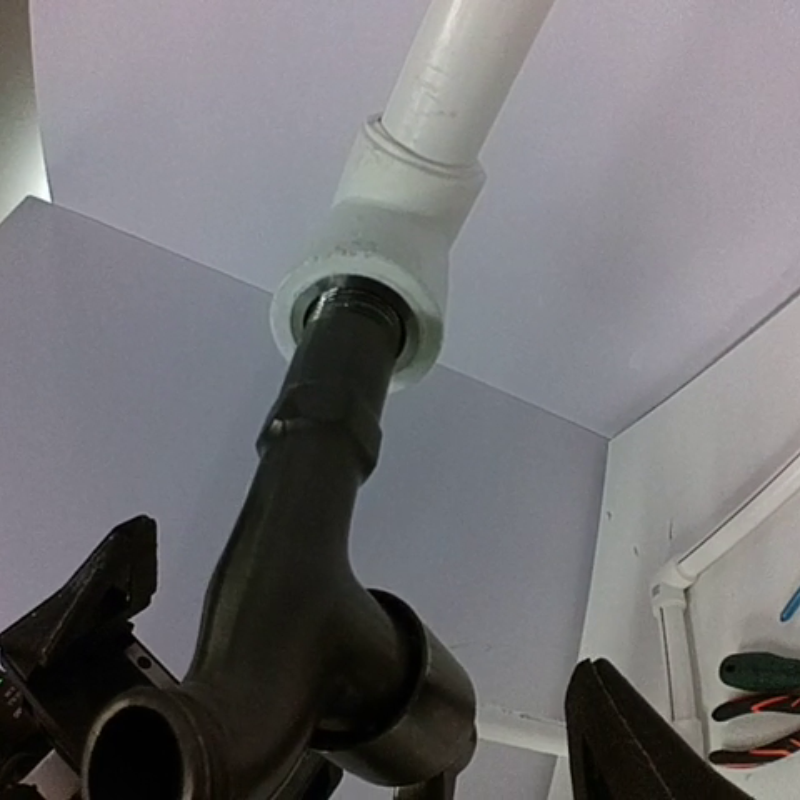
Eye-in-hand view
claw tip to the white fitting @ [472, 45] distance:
126 mm
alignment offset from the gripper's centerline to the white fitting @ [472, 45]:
right: 11 mm; up: 108 mm
